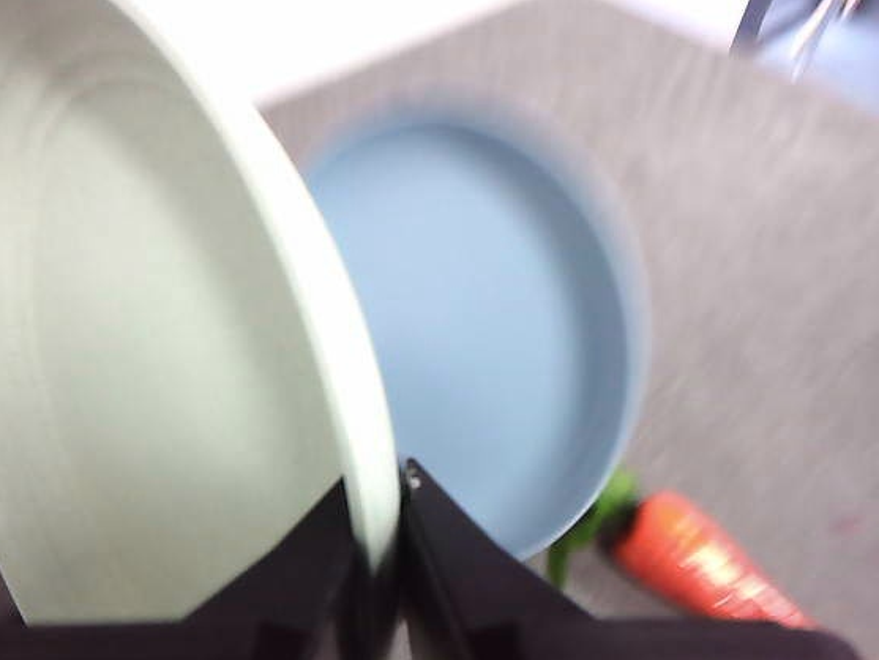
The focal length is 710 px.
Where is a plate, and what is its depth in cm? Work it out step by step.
Pixel: (497, 281)
Opposite edges: (436, 113), (573, 518)
Size in pixels = sqrt((573 - 436)**2 + (518 - 113)**2) = 428 px
True size ~ 18.1 cm
Depth = focal length * true size / size in pixels = 710 * 18.1 / 428 = 30.0 cm
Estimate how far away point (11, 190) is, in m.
0.191
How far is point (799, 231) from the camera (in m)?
0.571
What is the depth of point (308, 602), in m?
0.082
